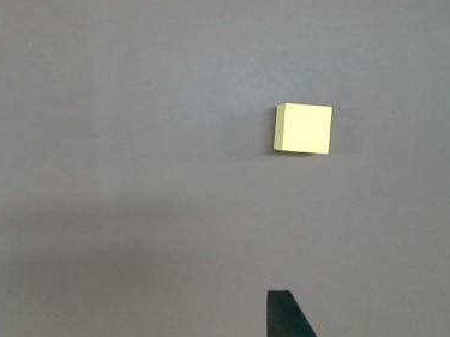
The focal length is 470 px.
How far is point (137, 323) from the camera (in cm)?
67.7
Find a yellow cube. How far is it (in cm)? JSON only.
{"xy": [304, 126], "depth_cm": 60.6}
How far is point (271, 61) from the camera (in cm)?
66.6
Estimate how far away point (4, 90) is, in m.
0.69
